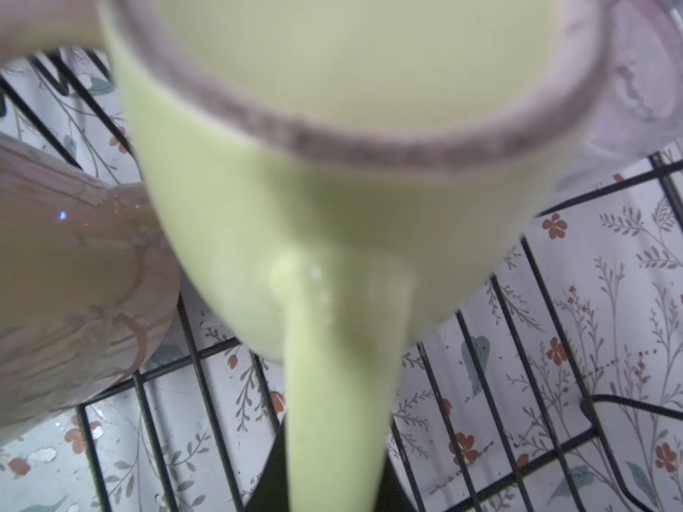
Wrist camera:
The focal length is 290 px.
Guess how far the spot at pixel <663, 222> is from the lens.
Roughly 20.8 centimetres.

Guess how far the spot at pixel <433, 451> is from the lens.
Roughly 16.5 centimetres.

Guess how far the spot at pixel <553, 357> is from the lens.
Roughly 18.3 centimetres.

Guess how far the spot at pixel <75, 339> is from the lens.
Roughly 8.4 centimetres.

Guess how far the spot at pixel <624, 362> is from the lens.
Roughly 19.1 centimetres.

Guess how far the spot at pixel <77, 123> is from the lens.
Roughly 15.2 centimetres.

